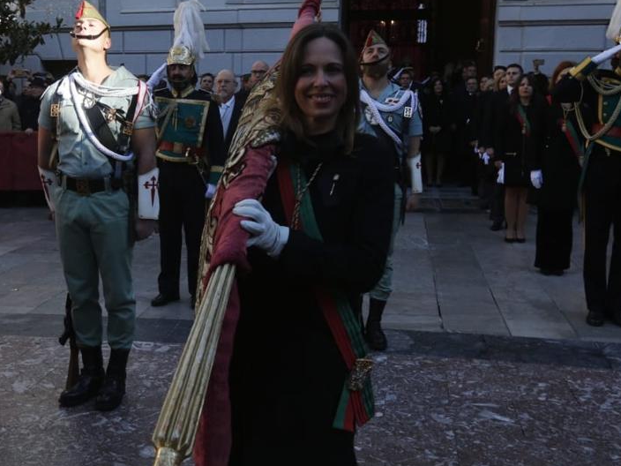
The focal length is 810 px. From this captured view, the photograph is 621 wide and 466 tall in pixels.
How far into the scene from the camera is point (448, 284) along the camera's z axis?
7.78 m

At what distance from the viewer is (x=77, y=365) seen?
15.2ft

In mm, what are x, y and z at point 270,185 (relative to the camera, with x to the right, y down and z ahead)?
(-122, -141, 2419)

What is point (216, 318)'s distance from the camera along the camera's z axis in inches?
82.2

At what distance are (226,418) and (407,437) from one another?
2213 mm

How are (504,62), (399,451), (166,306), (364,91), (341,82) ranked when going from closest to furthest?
(341,82), (399,451), (364,91), (166,306), (504,62)

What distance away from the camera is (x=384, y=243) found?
2.37 metres

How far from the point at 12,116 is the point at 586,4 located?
9668 millimetres

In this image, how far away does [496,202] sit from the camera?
11.1 metres

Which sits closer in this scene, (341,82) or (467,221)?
(341,82)

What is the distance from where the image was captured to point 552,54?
568 inches

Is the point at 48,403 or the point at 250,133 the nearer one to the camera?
the point at 250,133

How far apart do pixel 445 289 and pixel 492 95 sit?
427 centimetres

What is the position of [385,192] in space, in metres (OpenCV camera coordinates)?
(0.21, -0.12, 2.43)

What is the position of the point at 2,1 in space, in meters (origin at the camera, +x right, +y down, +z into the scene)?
(-4.90, -3.70, 12.39)

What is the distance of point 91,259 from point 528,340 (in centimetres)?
322

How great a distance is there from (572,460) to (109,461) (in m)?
2.23

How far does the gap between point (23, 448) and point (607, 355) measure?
387cm

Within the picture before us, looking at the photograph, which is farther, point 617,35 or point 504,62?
point 504,62

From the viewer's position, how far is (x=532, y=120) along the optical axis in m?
8.46

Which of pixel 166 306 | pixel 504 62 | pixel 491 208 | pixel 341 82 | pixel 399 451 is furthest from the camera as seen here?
pixel 504 62

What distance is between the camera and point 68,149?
14.4 ft

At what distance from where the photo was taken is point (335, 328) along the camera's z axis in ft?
7.82
